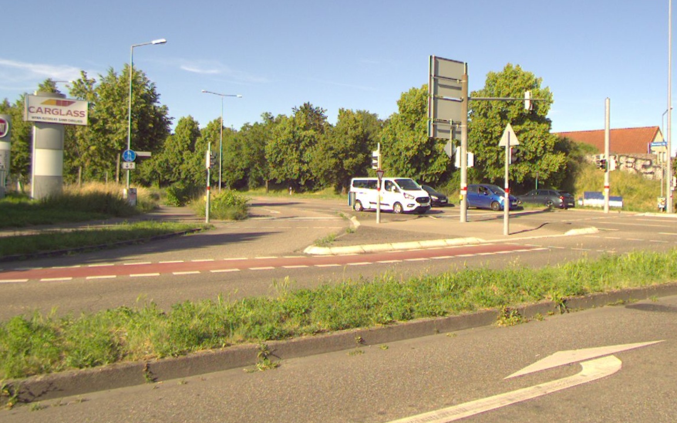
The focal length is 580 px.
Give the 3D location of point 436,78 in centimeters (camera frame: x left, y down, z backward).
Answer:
(-425, -553, -2488)

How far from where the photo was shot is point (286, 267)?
10.8 m

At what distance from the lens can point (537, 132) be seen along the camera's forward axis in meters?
52.8

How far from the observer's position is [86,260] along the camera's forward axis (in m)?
12.1

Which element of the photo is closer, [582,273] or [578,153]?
[582,273]

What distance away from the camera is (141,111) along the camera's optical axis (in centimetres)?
3414

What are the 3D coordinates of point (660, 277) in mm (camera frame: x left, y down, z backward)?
(-4809, 940, -8873)

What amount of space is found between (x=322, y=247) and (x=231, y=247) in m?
2.28

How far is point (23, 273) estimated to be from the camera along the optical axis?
34.0 ft

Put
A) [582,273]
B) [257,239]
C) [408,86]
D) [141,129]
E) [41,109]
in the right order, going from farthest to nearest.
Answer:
[408,86], [141,129], [41,109], [257,239], [582,273]

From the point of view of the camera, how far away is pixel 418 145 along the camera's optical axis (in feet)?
199

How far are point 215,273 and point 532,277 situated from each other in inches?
205

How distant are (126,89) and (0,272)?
25589 millimetres

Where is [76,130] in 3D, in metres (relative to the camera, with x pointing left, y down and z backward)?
(17.91, -5.31, -38.65)

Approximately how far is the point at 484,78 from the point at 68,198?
4102 centimetres

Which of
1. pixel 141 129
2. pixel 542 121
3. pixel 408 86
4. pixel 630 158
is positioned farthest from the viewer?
pixel 408 86

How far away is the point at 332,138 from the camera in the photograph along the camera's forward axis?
236 feet

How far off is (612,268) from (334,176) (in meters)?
69.7

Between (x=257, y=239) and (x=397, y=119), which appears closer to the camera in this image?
(x=257, y=239)

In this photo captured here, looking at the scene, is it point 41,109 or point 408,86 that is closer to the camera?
point 41,109

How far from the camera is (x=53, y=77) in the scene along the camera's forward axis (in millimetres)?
50653

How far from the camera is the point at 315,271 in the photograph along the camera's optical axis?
1020cm

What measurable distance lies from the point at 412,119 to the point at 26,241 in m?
53.4
